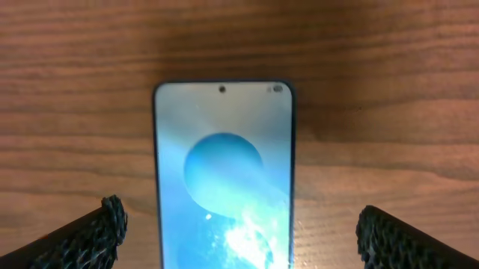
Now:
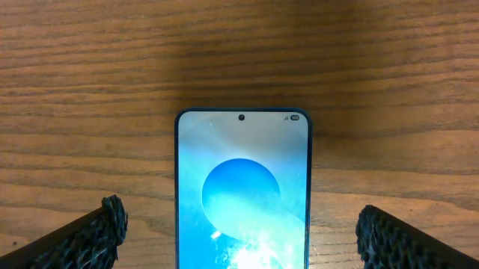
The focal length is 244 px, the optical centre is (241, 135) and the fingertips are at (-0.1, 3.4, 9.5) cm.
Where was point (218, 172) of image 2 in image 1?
[200, 149]
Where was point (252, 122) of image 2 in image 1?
[234, 95]
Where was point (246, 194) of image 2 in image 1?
[228, 170]
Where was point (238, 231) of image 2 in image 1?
[221, 208]
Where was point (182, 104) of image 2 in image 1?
[160, 77]
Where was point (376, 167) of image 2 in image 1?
[361, 138]
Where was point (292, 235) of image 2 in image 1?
[276, 209]
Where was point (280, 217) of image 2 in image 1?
[264, 192]
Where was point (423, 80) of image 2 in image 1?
[408, 48]
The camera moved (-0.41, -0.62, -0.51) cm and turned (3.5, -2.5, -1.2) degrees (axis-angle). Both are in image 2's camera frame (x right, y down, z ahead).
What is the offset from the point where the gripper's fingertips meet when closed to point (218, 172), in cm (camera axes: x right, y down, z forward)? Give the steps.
Match in image 1: (200, 149)
Lens distortion: small
Corrected for the turn = (200, 149) rotated by (-3.5, 2.5, 1.2) degrees = (210, 163)
Shift in y = 163 - 172 = -9 px, too small to triangulate
Depth ≈ 13.3 cm
Right of the camera = (x - centre x) × depth / focal length = (218 - 241) × 13.3 / 244 = -1.3 cm
Down from the camera = (y - centre y) × depth / focal length = (172 - 135) × 13.3 / 244 = 2.0 cm
Offset = (right, down, depth) - fingertips = (-1.3, 2.0, 13.3) - (-0.1, 3.4, 9.5) = (-1.2, -1.4, 3.8) cm
Is that point where the fingertips would close? no
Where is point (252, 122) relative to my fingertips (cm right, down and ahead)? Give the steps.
Match in image 1: (234, 95)
Lens distortion: small
Corrected for the turn = (234, 95) rotated by (-3.5, 2.5, 1.2) degrees = (245, 110)
Shift in y = 110 - 122 = -12 px
Pixels from centre = 110 - 135 = -25 px
Depth = (focal length × move down - pixels from centre × move ahead) / shift = (244 × (-0.62) - (-25) × (-0.51)) / (-12) = (-151.28 - 12.75) / (-12) = -164.03 / (-12) = 13.7 cm
Right of the camera = (x - centre x) × depth / focal length = (252 - 241) × 13.7 / 244 = 0.6 cm
Down from the camera = (y - centre y) × depth / focal length = (122 - 135) × 13.7 / 244 = -0.7 cm
Offset = (right, down, depth) - fingertips = (0.6, -0.7, 13.7) - (-0.1, 3.4, 9.5) = (0.7, -4.1, 4.2) cm
Is that point where the fingertips would close? no
